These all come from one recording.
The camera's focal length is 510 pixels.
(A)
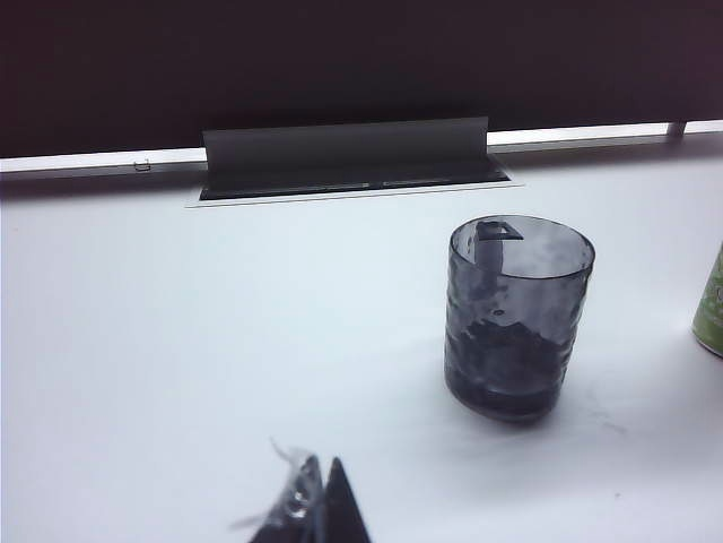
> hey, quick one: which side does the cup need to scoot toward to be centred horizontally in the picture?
Left.
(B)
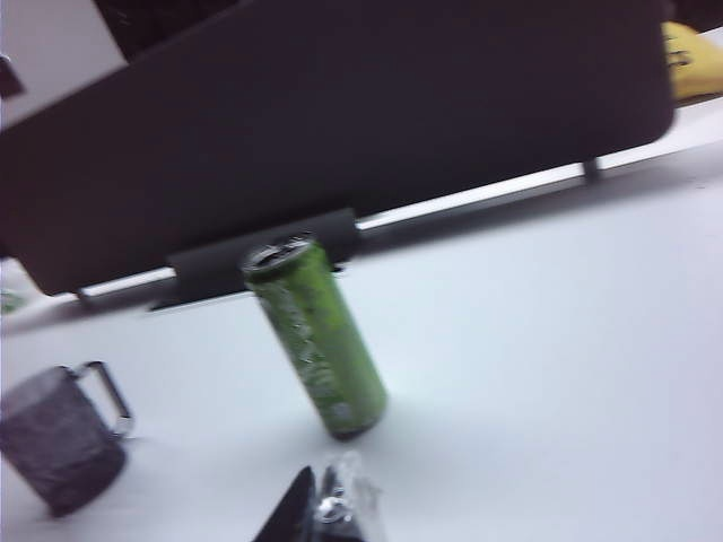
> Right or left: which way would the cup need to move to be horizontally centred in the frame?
Right.
